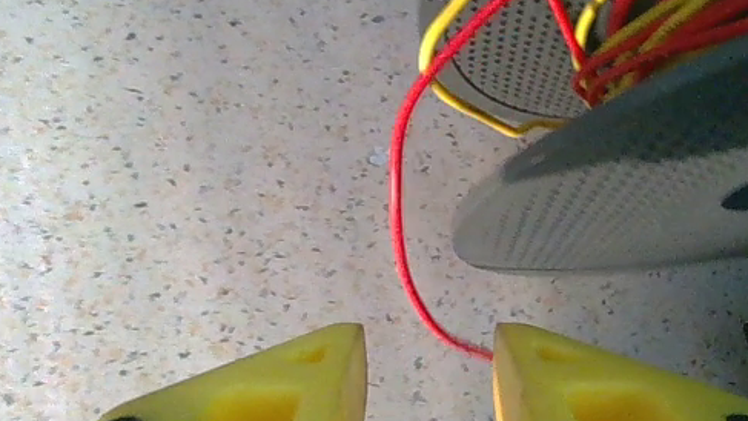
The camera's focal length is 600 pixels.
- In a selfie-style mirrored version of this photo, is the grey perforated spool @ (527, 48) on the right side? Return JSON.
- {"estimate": "no"}
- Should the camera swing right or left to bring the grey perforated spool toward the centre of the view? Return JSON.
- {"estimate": "right"}
